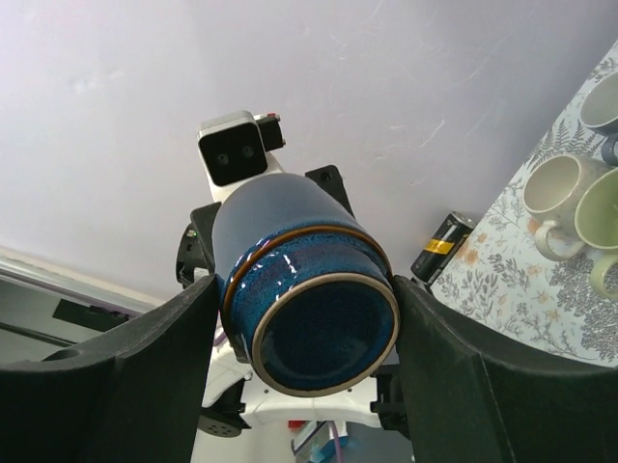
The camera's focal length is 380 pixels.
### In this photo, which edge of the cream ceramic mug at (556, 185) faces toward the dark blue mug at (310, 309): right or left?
left

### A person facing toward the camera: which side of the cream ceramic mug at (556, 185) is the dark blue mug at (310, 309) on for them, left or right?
right

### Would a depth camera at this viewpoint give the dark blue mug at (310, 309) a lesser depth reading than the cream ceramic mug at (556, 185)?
yes

